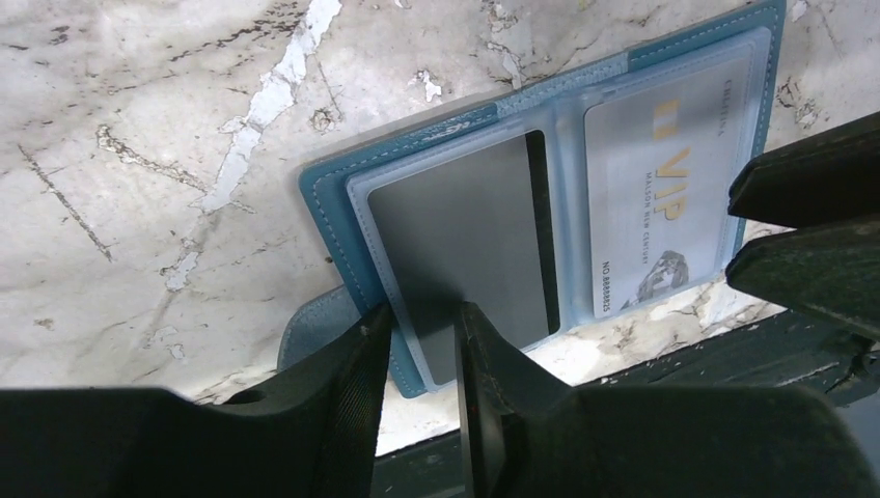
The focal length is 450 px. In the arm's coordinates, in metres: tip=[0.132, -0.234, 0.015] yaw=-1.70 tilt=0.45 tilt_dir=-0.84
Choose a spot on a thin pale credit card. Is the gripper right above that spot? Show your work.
Thin pale credit card: at (664, 134)
Spot straight below the gripper: (421, 309)
Error right in the image: about 0.080 m
Error up in the image: about 0.053 m
Image right, in the arm's axes = (cos(yaw), sin(yaw)) = (cos(-1.70), sin(-1.70)) = (-0.129, -0.992)
Image up, in the arm's axes = (-sin(yaw), cos(yaw)) = (0.992, -0.129)
Move = error right * image right + error up * image up = 0.080 * (-0.129, -0.992) + 0.053 * (0.992, -0.129) = (0.042, -0.086) m
Target = tip + move = (0.132, -0.234) + (0.042, -0.086) = (0.174, -0.320) m
Distance to move = sqrt(0.042^2 + (-0.086)^2) = 0.096 m
Lined up (within 0.02 m)? 0.096 >= 0.02, so no
